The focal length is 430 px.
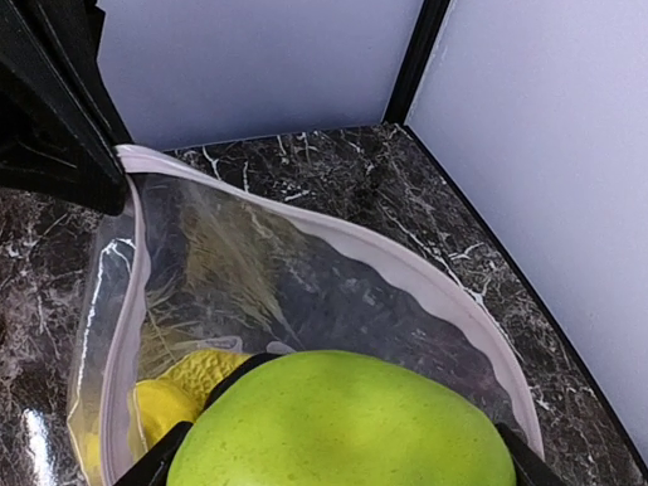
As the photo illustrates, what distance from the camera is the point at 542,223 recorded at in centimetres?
54.5

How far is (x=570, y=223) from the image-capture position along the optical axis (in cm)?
50.4

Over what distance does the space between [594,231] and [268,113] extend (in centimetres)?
51.1

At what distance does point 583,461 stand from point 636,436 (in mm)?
121

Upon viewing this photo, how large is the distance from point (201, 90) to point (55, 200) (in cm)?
26.0

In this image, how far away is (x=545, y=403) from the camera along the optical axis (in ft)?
1.46

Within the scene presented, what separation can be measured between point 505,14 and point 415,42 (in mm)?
179

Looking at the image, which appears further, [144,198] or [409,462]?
[144,198]

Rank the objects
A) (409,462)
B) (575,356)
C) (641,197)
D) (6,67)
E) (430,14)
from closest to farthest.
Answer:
1. (409,462)
2. (6,67)
3. (641,197)
4. (575,356)
5. (430,14)

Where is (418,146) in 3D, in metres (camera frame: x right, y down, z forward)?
(0.163, -0.167, 0.722)

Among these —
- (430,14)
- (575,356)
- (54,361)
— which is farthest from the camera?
(430,14)

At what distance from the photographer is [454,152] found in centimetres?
68.0

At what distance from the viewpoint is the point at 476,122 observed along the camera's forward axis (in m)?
0.62

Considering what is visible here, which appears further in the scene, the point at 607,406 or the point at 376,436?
the point at 607,406

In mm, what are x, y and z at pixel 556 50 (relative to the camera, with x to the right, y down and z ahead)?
(298, -246, 460)

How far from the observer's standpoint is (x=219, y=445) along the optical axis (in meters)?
0.07

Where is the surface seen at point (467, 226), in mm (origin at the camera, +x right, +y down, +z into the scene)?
(210, -24, 608)

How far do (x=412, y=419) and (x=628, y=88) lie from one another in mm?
500

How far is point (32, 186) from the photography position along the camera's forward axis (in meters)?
0.12

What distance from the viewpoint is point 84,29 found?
0.364ft

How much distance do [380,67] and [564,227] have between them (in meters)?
0.40

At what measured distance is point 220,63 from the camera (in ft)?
1.85
